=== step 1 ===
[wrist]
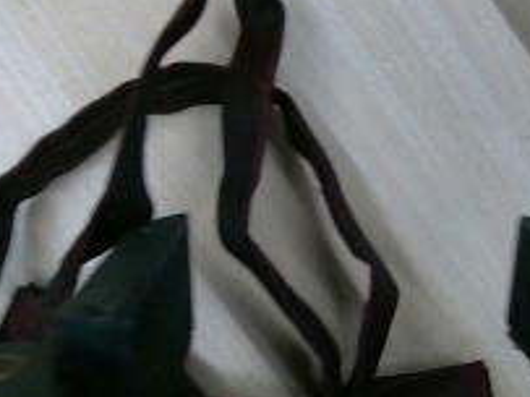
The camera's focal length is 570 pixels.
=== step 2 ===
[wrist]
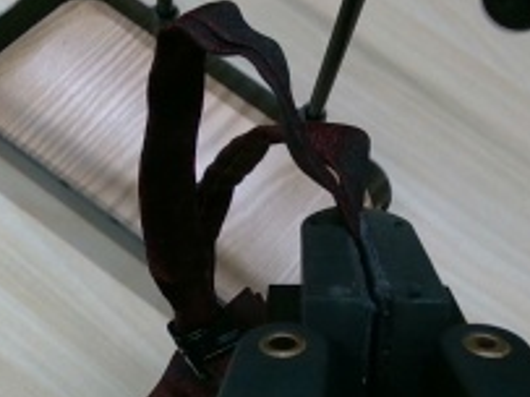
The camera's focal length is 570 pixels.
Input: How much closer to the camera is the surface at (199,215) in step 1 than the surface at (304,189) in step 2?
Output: 5.7 inches
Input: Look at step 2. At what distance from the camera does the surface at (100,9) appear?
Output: 12.1 inches
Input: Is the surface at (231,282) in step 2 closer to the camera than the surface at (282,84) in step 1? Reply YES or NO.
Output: NO
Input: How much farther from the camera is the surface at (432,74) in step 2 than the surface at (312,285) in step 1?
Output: 7.8 inches
